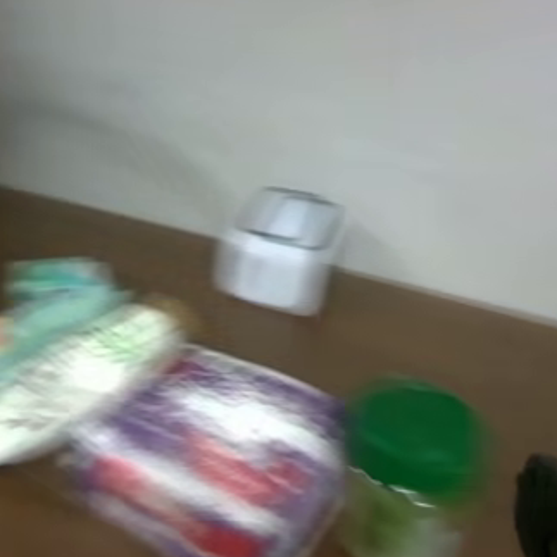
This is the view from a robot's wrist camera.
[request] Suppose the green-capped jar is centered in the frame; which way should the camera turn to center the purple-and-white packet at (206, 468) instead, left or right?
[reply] left
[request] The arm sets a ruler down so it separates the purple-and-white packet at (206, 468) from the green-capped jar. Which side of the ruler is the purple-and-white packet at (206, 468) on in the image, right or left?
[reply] left
